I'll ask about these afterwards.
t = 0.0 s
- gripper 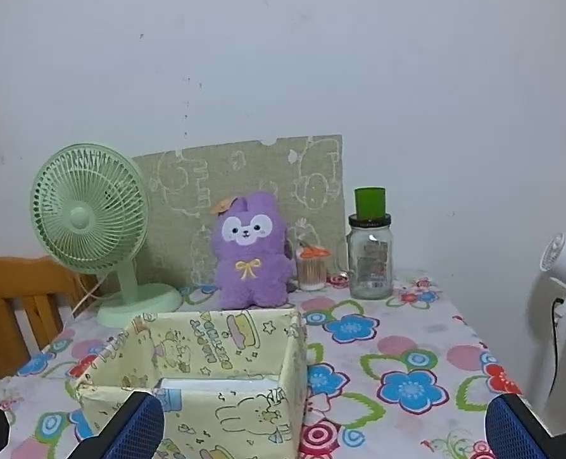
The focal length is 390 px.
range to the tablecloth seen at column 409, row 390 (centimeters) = 39.1
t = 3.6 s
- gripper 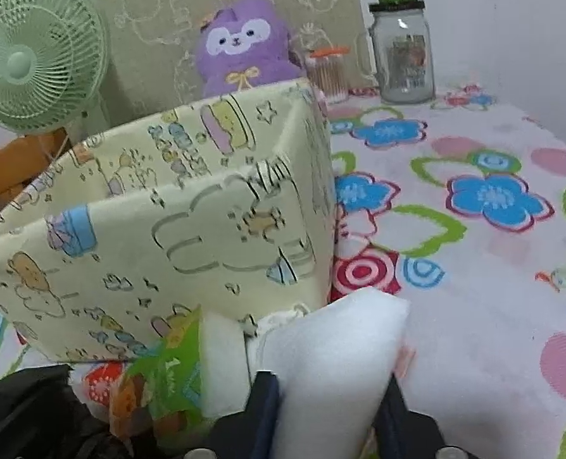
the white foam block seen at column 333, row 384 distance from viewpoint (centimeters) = 9.4
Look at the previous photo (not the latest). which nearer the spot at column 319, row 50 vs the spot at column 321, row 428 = spot at column 321, row 428
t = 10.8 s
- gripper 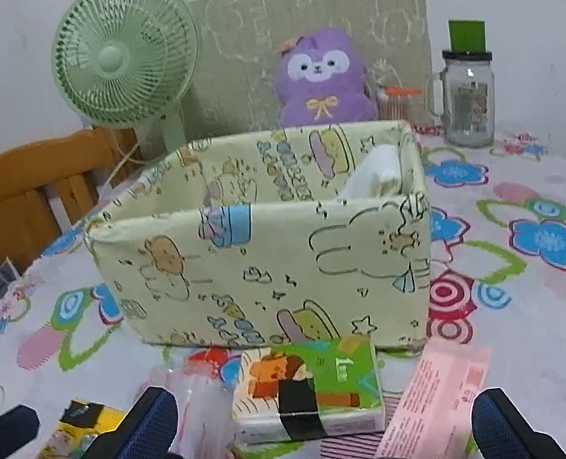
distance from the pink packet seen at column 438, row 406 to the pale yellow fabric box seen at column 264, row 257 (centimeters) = 11.4
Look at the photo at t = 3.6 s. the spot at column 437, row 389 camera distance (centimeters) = 14.6
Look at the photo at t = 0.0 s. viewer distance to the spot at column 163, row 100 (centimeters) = 73.3
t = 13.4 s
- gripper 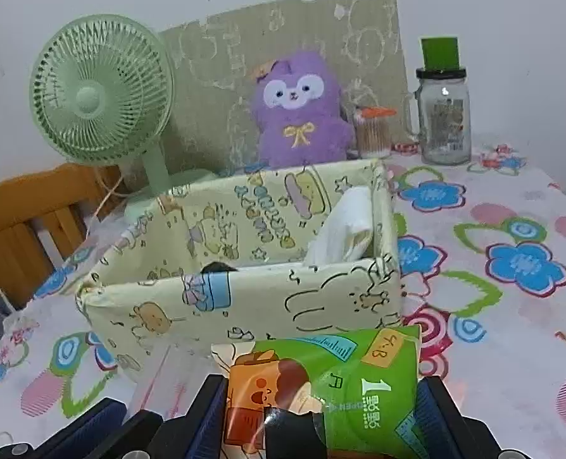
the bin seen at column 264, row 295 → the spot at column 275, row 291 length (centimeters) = 0.7
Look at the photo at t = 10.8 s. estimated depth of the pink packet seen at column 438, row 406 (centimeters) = 16.3
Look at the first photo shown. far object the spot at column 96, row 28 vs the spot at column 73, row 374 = spot at column 96, row 28
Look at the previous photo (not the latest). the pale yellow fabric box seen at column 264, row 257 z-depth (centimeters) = 19.3
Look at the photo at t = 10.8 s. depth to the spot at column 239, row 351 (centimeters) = 23.9
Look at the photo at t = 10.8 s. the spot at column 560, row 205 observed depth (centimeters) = 32.6
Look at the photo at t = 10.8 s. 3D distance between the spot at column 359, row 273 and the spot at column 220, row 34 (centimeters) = 58.7
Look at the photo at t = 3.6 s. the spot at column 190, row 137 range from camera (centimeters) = 27.9
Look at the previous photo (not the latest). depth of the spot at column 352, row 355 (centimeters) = 18.2
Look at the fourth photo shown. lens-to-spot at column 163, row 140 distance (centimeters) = 70.5
